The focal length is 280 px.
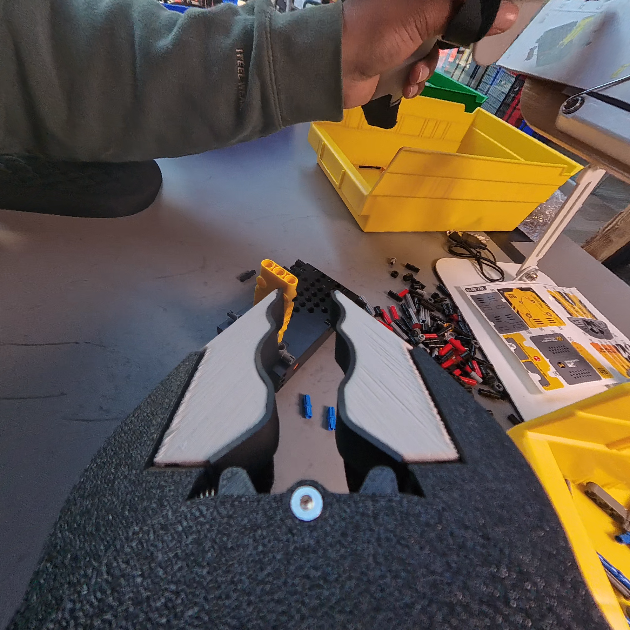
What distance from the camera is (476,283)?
0.327 meters

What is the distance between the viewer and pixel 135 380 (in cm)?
17.9

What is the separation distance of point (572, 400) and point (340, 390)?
273mm

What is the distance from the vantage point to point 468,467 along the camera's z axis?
0.061m

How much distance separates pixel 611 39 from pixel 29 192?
46.1 centimetres

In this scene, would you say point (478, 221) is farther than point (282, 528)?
Yes

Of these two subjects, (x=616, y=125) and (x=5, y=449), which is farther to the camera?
(x=616, y=125)

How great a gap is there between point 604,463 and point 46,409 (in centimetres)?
33.1

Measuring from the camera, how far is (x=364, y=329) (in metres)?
0.106

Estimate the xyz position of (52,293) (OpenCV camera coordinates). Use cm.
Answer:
(-19.4, -1.6, 20.6)

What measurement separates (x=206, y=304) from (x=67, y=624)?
0.207m

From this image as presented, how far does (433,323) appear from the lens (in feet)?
0.888

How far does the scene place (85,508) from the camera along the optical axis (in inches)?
2.07

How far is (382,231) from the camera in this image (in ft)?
1.177

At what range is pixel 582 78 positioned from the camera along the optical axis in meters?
0.208

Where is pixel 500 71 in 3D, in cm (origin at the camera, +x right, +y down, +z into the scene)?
(270.1, -352.8, 423.2)

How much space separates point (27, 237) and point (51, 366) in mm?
137

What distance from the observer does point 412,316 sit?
26.8 centimetres

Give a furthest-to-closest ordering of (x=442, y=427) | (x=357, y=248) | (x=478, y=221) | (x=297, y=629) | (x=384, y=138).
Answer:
(x=384, y=138) > (x=478, y=221) > (x=357, y=248) > (x=442, y=427) > (x=297, y=629)

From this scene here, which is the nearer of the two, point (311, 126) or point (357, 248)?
point (357, 248)

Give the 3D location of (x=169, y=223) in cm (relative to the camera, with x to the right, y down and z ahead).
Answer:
(-14.7, -9.2, 28.5)

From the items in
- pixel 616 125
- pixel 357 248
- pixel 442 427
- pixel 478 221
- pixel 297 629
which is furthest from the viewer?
pixel 478 221

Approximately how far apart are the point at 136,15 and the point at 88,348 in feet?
0.776
